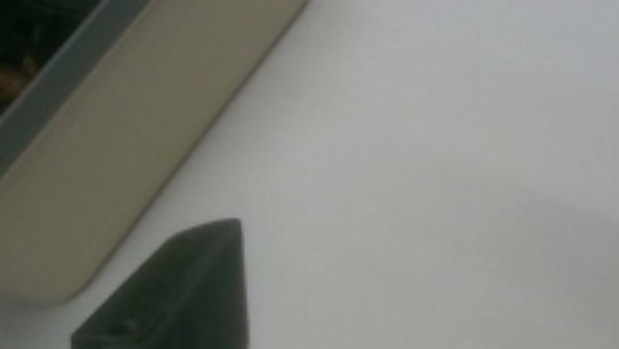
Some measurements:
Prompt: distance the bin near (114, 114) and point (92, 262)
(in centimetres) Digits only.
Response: 7.8

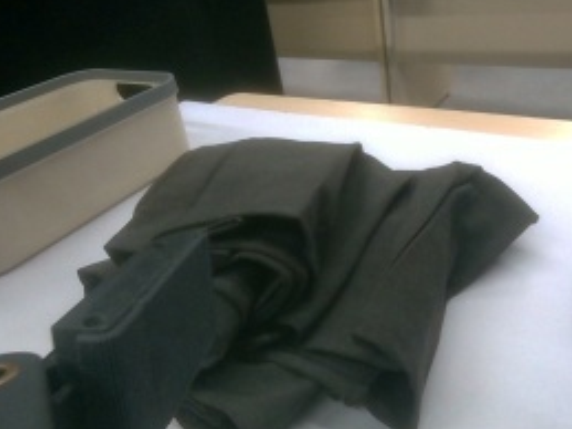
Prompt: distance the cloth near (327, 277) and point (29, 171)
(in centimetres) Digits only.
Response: 28.3

